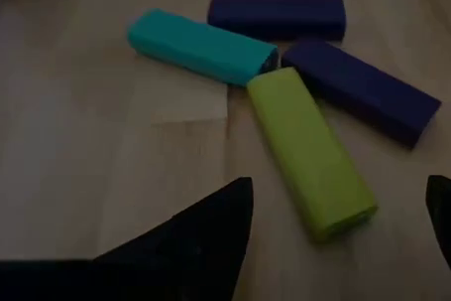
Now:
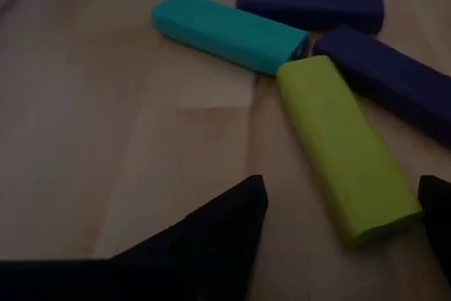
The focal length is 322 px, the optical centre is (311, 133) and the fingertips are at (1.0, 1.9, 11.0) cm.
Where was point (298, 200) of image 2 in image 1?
[272, 201]
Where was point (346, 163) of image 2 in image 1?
[308, 168]
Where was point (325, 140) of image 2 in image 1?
[290, 149]
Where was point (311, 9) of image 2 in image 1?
[279, 21]
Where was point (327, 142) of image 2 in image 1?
[292, 150]
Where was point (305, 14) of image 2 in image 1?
[273, 26]
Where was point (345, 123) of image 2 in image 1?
[307, 132]
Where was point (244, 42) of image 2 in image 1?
[216, 58]
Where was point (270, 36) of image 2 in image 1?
[240, 51]
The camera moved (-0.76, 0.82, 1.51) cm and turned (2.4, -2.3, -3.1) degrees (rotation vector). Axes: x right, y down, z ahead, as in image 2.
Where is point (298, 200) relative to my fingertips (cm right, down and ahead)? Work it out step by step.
Same point in image 1: (272, 201)
Lens distortion: small, but the shift is too small to rely on once the turn is undone
Estimated depth: about 10.9 cm
Right of the camera = (x - centre x) * depth / focal length = (298 - 311) * 10.9 / 322 = -0.4 cm
Down from the camera = (y - centre y) * depth / focal length = (200 - 133) * 10.9 / 322 = 2.3 cm
Offset = (right, down, depth) - fingertips = (-0.4, 2.3, 10.9) - (1.0, 1.9, 11.0) = (-1.4, 0.4, -0.1) cm
Between the fingers? yes
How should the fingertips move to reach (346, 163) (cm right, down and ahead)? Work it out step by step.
Same point in image 1: (308, 168)
Lens distortion: small
Without the rotation = (308, 168) rotated by (-2.4, 2.3, 3.1) degrees = (319, 182)
Parallax in x = 319 - 346 = -27 px
Pixels from centre = 319 - 311 = 8 px
Depth = (focal length * move right - pixels from centre * move ahead) / parallax = (322 * (-0.76) - 8 * 1.51) / (-27) = (-244.72 - 12.08) / (-27) = -256.8 / (-27) = 9.5 cm
Right of the camera = (x - centre x) * depth / focal length = (346 - 311) * 9.5 / 322 = 1.0 cm
Down from the camera = (y - centre y) * depth / focal length = (163 - 133) * 9.5 / 322 = 0.9 cm
Offset = (right, down, depth) - fingertips = (1.0, 0.9, 9.5) - (1.0, 1.9, 11.0) = (0.0, -1.0, -1.5) cm
Between the fingers? maybe
